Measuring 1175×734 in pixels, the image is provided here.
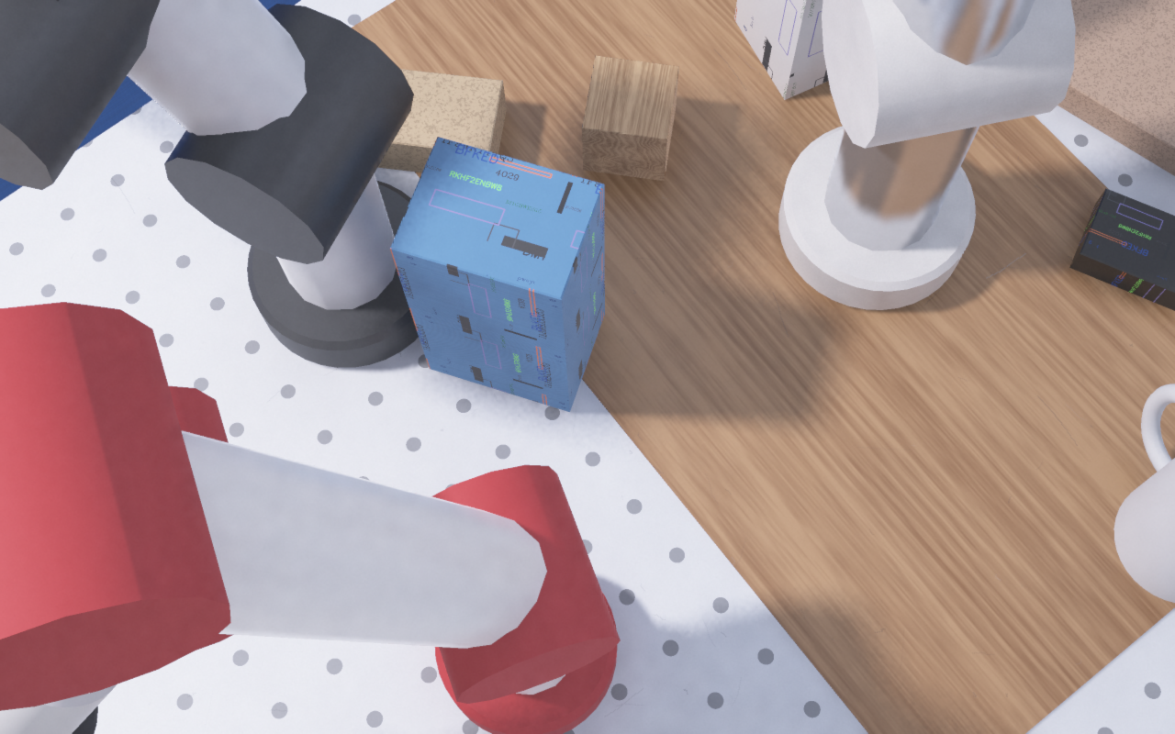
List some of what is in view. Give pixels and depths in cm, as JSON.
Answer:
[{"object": "cube", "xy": [629, 117], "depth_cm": 82.7}]

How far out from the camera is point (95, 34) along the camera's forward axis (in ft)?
1.835

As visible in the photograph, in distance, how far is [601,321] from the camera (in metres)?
0.832

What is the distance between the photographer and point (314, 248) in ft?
2.204

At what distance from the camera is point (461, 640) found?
1.771 ft

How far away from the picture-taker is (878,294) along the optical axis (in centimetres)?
81.1

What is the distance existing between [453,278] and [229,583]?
316mm

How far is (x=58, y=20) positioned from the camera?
1.795 ft

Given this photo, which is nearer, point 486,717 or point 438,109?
point 486,717

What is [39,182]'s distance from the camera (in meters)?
0.582

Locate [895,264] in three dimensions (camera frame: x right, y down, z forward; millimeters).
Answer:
(177, -59, 808)

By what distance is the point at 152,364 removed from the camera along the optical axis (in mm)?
364

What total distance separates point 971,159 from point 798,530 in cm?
26.5

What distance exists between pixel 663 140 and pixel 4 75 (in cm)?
39.4

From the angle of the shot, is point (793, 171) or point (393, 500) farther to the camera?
point (793, 171)

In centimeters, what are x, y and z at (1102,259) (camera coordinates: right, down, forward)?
(30.2, -6.3, 82.3)

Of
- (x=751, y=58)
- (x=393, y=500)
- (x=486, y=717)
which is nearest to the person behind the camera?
(x=393, y=500)

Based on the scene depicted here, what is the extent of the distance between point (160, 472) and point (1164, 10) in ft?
2.473
